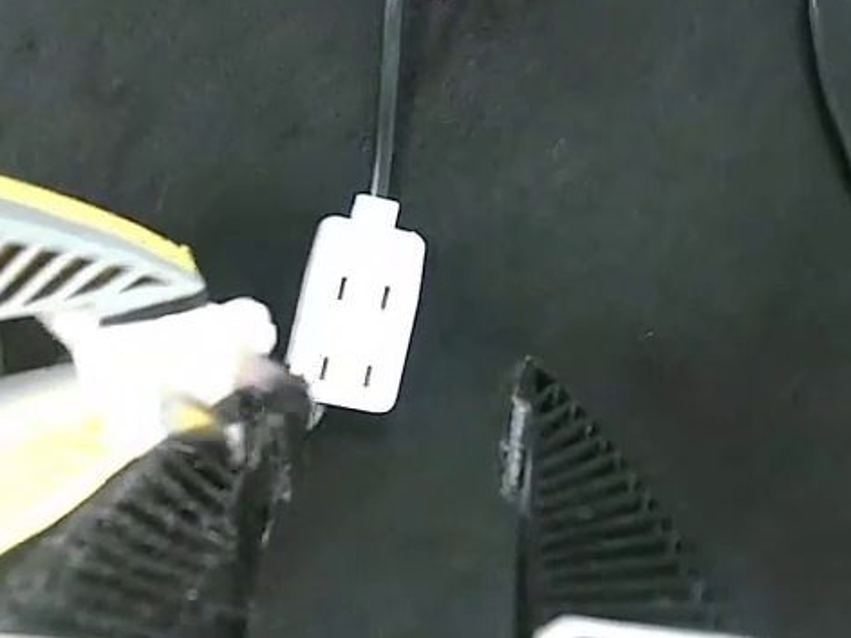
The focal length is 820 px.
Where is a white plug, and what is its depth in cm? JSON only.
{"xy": [364, 268], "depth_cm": 21.5}
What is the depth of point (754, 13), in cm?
23.1
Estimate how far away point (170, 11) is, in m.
0.217
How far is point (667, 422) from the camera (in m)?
0.249
